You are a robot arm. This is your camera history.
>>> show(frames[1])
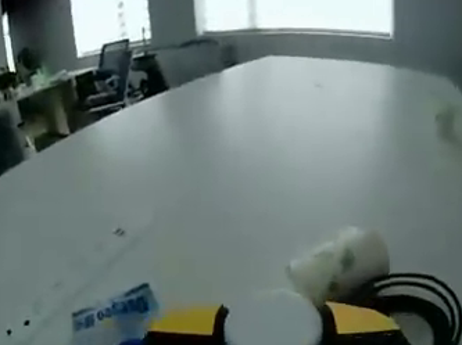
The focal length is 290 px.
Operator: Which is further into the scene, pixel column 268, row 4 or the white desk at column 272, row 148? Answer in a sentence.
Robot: Given pixel column 268, row 4 and the white desk at column 272, row 148, the farther one from the lens is pixel column 268, row 4.
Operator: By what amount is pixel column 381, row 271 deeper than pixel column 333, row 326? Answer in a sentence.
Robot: The front-to-back separation from pixel column 333, row 326 back to pixel column 381, row 271 is 161 millimetres.
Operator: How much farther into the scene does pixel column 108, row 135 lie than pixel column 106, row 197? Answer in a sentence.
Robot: Relative to pixel column 106, row 197, pixel column 108, row 135 is further back by 318 millimetres.
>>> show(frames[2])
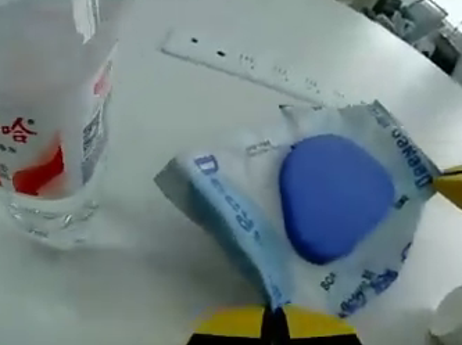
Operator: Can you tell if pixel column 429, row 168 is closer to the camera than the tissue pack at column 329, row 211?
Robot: nope
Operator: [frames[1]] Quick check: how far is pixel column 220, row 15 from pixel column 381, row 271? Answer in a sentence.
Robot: The actual distance between pixel column 220, row 15 and pixel column 381, row 271 is close to 2891 millimetres.
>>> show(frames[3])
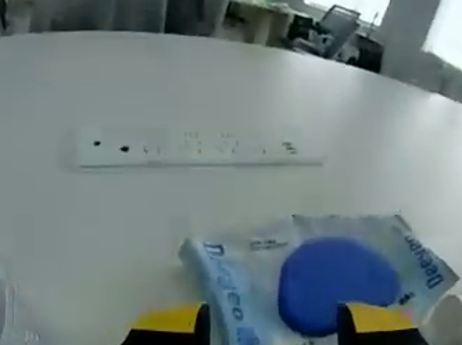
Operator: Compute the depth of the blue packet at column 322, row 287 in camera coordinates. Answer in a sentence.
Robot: In this image, the depth of the blue packet at column 322, row 287 is roughly 195 millimetres.
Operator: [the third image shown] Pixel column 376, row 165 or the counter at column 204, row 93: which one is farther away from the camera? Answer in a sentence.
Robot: Checking pixel column 376, row 165 against the counter at column 204, row 93, the farther from the camera turns out to be the counter at column 204, row 93.
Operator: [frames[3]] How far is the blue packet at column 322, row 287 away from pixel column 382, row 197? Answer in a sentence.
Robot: A straight line from the blue packet at column 322, row 287 to pixel column 382, row 197 would be 167 millimetres long.
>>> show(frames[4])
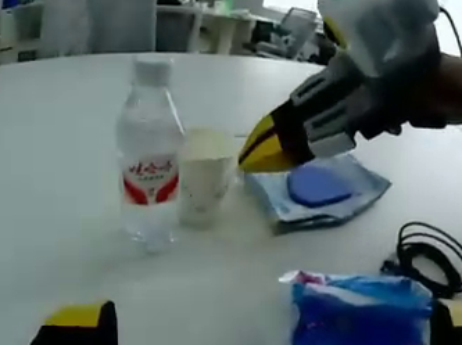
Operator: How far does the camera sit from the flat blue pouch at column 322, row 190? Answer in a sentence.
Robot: The depth at the flat blue pouch at column 322, row 190 is 368 millimetres.
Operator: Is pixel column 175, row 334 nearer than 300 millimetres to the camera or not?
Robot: yep
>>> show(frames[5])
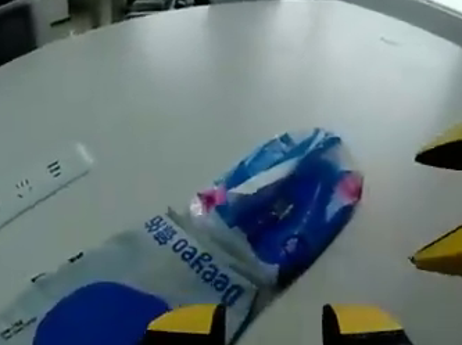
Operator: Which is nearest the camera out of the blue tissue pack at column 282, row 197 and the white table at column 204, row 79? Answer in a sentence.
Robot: Between the blue tissue pack at column 282, row 197 and the white table at column 204, row 79, the lens is nearest to the blue tissue pack.
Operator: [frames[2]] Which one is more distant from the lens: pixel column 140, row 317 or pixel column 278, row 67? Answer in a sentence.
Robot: Between pixel column 140, row 317 and pixel column 278, row 67, the more distant from the lens is pixel column 278, row 67.
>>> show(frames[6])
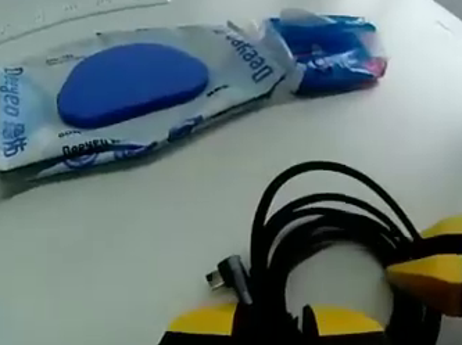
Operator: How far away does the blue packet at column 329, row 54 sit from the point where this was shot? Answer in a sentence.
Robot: Along the camera's viewing axis, the blue packet at column 329, row 54 is 246 millimetres out.
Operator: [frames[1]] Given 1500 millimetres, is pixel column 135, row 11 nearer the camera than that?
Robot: nope
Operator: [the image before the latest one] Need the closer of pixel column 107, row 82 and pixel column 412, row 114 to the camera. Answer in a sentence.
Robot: For pixel column 107, row 82 versus pixel column 412, row 114, closer to the camera is pixel column 412, row 114.
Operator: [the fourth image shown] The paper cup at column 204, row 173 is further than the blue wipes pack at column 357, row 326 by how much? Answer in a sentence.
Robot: The front-to-back separation from the blue wipes pack at column 357, row 326 back to the paper cup at column 204, row 173 is 81 millimetres.
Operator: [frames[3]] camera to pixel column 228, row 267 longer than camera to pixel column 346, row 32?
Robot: nope
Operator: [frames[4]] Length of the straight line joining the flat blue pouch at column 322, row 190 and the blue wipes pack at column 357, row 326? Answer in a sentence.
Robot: The Euclidean distance from the flat blue pouch at column 322, row 190 to the blue wipes pack at column 357, row 326 measures 202 millimetres.
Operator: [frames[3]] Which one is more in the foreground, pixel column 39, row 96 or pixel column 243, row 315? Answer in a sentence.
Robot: Between pixel column 39, row 96 and pixel column 243, row 315, the one that comes first in depth is pixel column 243, row 315.
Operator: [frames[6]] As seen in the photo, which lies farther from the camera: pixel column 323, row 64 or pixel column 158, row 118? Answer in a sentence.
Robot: Of pixel column 323, row 64 and pixel column 158, row 118, the camera is farther from pixel column 323, row 64.
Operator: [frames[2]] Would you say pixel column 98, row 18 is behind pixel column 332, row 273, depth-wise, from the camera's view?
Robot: nope
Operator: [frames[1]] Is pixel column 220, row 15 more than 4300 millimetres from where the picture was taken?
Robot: nope
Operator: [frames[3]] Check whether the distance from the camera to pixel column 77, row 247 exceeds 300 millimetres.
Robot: nope
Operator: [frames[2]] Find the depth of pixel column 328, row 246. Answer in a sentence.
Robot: The image puts pixel column 328, row 246 at a depth of 147 millimetres.
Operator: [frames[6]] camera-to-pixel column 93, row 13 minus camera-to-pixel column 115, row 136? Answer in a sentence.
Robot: The offset in depth of pixel column 93, row 13 relative to pixel column 115, row 136 is 111 millimetres.
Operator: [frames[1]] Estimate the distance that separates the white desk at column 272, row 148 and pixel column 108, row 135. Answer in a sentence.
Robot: The vector from the white desk at column 272, row 148 to pixel column 108, row 135 has a length of 536 millimetres.
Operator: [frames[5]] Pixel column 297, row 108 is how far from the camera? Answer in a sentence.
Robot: The estimated depth of pixel column 297, row 108 from the camera is 367 millimetres.
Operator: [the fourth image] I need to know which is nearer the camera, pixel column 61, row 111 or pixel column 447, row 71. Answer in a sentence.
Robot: Checking pixel column 61, row 111 against pixel column 447, row 71, the one with less depth is pixel column 447, row 71.
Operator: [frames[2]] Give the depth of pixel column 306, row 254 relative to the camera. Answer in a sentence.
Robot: As far as I can tell, pixel column 306, row 254 is 145 millimetres from the camera.
